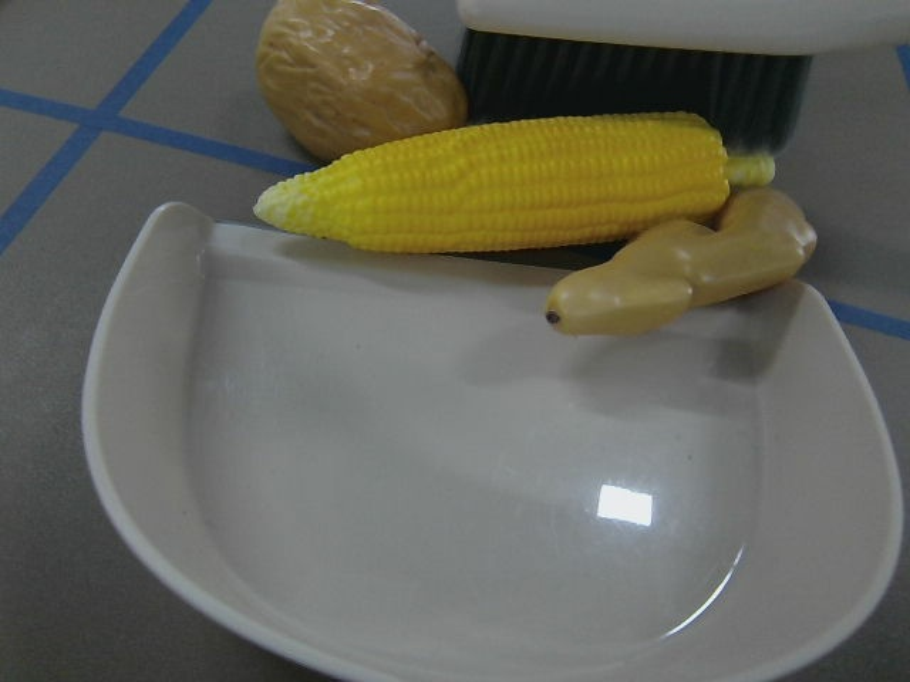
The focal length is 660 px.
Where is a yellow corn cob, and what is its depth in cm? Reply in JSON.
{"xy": [532, 183], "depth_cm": 23.9}
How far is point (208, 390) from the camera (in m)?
0.218
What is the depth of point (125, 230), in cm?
25.0
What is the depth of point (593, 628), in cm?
19.2
